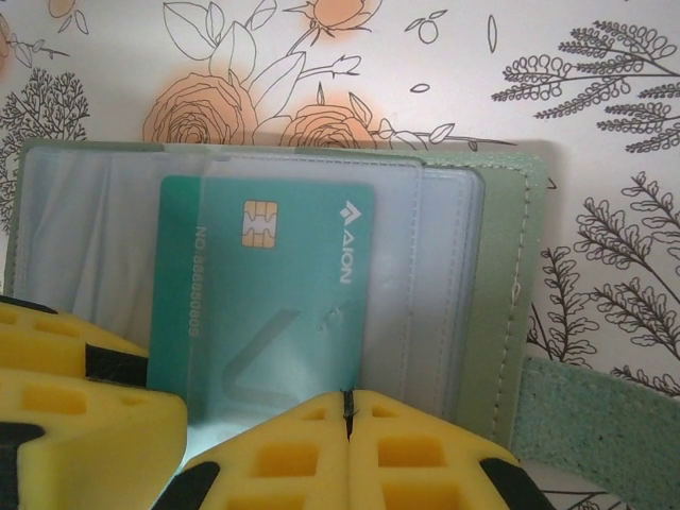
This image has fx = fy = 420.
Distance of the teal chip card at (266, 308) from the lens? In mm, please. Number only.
99
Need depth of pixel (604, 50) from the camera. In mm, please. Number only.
85
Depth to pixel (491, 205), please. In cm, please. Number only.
8.8
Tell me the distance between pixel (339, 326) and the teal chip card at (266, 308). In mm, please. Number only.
18
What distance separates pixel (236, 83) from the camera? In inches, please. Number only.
4.6
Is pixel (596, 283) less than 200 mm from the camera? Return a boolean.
True
